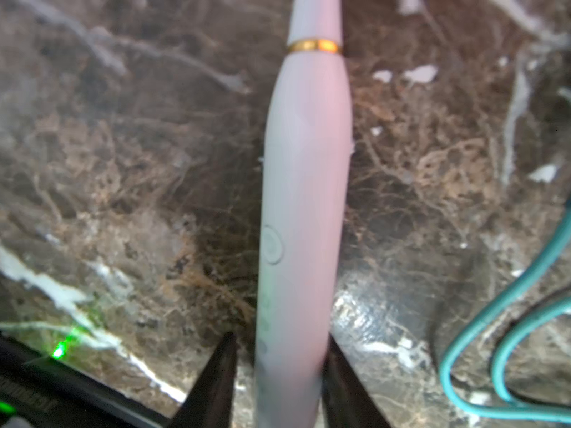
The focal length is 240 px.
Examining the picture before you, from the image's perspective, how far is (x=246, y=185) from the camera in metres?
0.08

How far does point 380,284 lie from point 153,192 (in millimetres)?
88

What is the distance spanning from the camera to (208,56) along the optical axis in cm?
7.0

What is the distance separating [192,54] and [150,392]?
125mm

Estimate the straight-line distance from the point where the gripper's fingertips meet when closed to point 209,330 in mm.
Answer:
27

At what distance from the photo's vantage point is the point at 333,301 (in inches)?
3.71

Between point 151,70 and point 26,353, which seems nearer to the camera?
point 151,70

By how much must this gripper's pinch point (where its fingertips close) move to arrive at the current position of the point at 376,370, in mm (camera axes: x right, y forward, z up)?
(42, 8, -13)

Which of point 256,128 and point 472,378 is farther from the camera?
point 472,378

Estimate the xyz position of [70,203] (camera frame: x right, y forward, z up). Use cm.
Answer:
(-7.5, 8.0, 0.3)

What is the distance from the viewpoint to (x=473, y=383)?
108 millimetres

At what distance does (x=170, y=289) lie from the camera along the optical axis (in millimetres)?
90

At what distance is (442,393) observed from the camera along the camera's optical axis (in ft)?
0.36

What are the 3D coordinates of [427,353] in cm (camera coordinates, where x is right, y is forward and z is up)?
(5.8, 10.2, -5.3)

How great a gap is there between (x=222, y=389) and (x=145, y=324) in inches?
1.74

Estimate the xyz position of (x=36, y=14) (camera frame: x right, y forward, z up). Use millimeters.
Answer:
(-73, 65, 54)

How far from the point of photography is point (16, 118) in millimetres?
72

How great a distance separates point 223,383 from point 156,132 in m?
0.08

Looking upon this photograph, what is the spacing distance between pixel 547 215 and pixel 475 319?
4.2 cm

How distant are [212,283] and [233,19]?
8.2 centimetres

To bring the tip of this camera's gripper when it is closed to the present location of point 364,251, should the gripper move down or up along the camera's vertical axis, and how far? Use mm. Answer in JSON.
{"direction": "up", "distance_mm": 35}

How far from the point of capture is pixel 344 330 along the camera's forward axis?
0.322 ft

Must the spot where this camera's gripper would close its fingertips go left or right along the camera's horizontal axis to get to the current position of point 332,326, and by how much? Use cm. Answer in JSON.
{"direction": "right", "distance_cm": 2.3}

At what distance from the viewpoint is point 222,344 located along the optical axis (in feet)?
0.28
